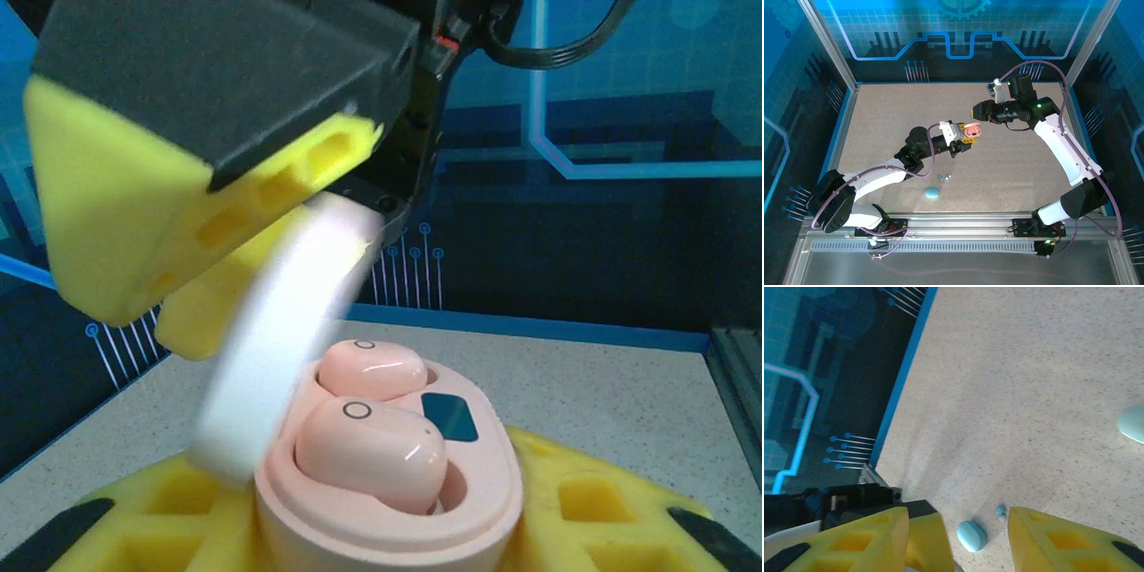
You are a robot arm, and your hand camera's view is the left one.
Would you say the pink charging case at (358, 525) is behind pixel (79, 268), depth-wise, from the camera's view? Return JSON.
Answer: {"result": false}
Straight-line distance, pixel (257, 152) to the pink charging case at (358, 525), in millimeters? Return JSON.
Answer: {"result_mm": 54}
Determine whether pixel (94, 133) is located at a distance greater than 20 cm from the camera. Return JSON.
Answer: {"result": false}
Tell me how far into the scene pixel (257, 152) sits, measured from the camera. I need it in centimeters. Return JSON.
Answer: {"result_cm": 7.1}
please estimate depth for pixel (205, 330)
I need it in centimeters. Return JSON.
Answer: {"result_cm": 12.7}
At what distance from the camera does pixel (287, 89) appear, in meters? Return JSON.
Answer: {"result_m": 0.071}
